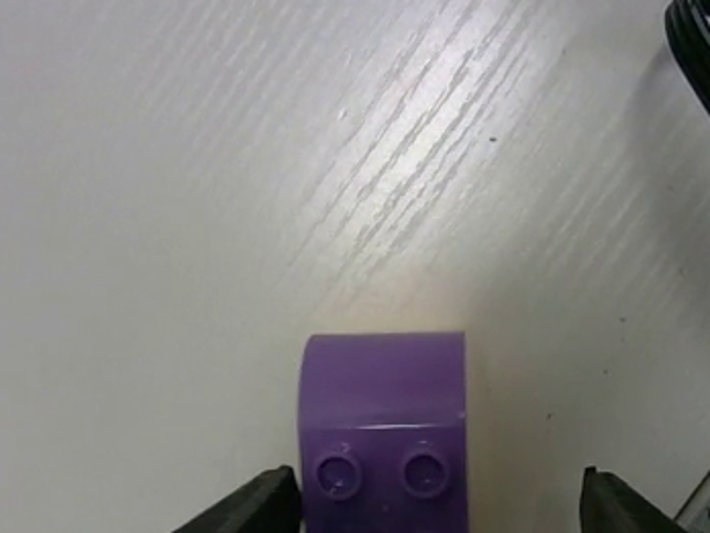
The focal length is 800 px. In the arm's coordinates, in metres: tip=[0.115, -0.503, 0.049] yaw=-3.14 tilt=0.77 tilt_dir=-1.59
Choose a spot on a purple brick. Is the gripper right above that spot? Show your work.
Purple brick: pixel (380, 397)
Spot straight below the gripper: (436, 486)
Gap right in the image ≈ -0.010 m
Gap up in the image ≈ 0.017 m
Image right, in the arm's axes = (cos(yaw), sin(yaw)) = (cos(-3.14), sin(-3.14)) = (-1.000, -0.002)
Image up, in the arm's axes = (-sin(yaw), cos(yaw)) = (0.002, -1.000)
Move = gap right × image right + gap up × image up = -0.010 × (-1.000, -0.002) + 0.017 × (0.002, -1.000) = (0.010, -0.017) m
Target = tip + move = (0.115, -0.503) + (0.010, -0.017) = (0.125, -0.520) m
Length of the move = √(0.010² + (-0.017)²) = 0.01972 m
Lined up (within 0.02 m)? 0.01972 < 0.02, so yes
